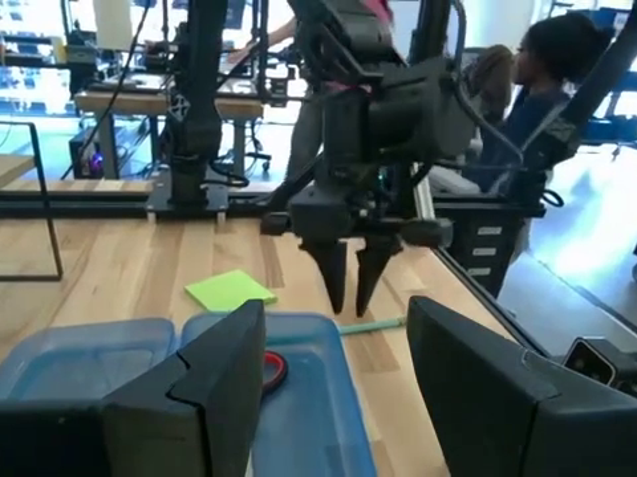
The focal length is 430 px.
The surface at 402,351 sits 17 inches from the camera.
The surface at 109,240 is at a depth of 23 inches.
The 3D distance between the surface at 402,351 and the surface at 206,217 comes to 15 inches.
